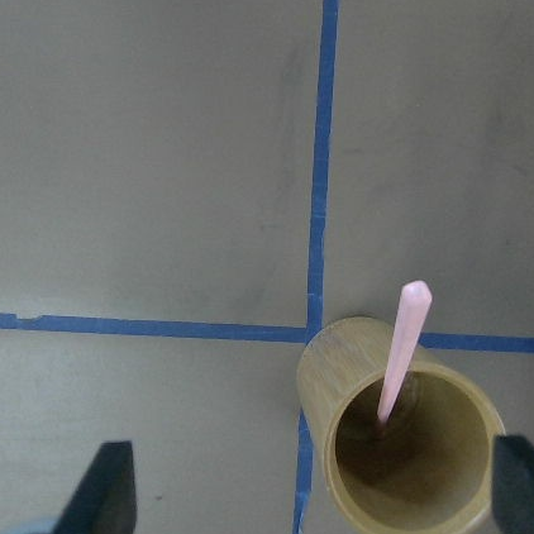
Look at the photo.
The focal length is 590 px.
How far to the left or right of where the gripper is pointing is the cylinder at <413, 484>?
right: 6.3 centimetres
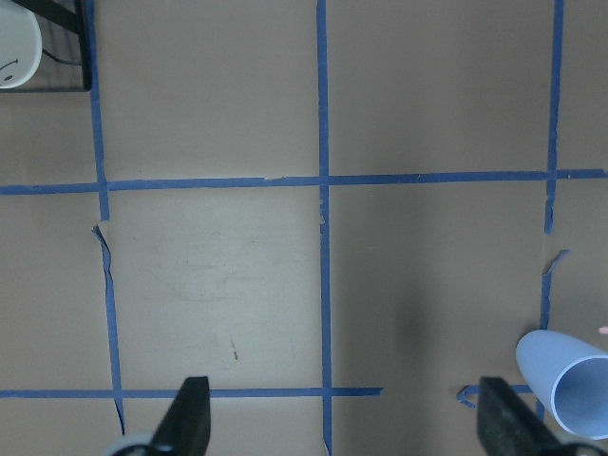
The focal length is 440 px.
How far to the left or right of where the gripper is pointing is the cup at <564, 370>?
right: 21.2 centimetres
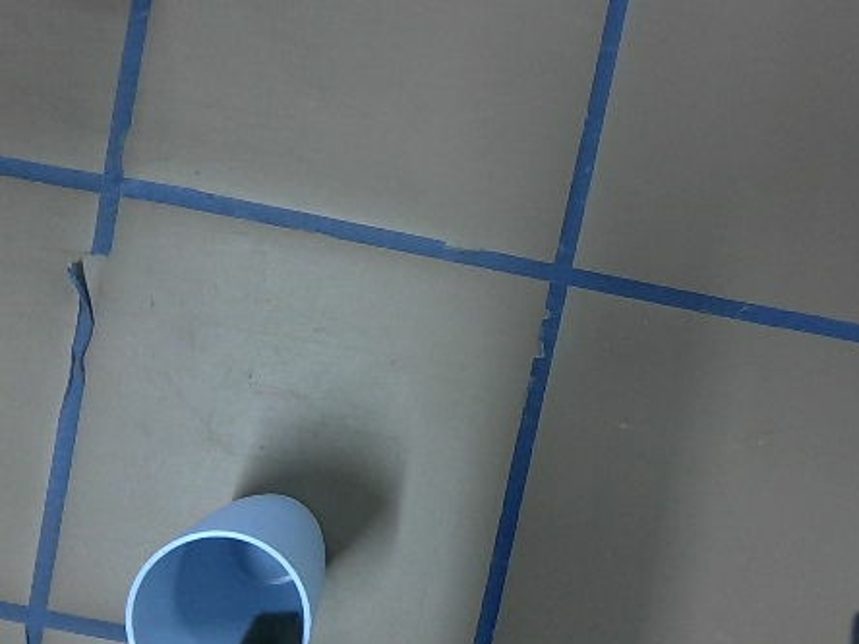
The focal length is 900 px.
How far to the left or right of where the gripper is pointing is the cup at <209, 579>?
left: 16.1 centimetres
